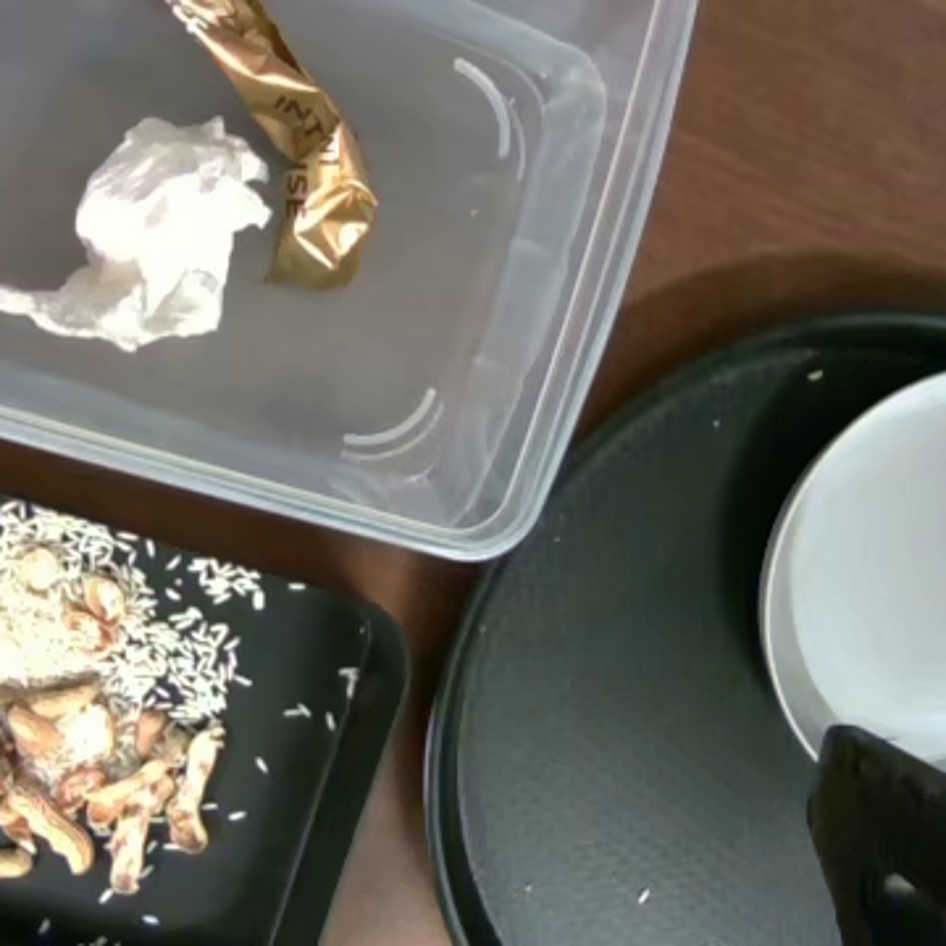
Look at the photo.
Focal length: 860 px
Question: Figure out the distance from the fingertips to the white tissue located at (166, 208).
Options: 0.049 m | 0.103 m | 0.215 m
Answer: 0.215 m

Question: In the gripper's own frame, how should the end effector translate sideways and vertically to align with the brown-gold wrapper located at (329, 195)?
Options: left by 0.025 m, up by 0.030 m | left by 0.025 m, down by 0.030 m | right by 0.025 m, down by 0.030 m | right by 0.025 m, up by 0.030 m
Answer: left by 0.025 m, up by 0.030 m

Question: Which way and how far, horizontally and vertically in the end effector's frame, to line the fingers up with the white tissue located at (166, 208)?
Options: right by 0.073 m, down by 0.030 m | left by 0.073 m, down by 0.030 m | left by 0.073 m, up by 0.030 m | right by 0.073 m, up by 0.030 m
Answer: left by 0.073 m, up by 0.030 m

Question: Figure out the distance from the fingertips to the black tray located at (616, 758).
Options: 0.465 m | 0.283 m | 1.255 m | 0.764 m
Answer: 0.283 m

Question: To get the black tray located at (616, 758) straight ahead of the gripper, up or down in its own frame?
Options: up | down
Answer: down

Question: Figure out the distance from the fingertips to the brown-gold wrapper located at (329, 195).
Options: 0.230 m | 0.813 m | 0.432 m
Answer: 0.230 m

